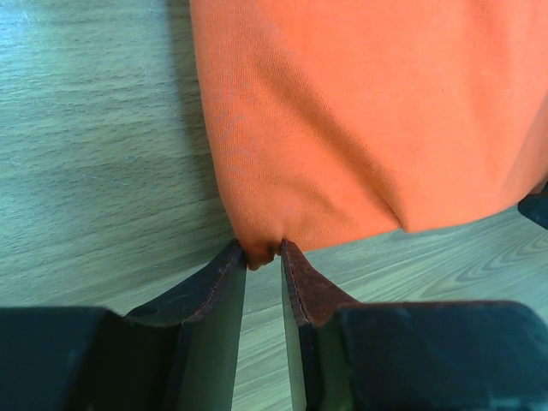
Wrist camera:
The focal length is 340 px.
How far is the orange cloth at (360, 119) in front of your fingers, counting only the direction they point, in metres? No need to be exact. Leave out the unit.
0.03
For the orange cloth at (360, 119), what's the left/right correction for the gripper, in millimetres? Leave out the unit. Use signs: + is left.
-39
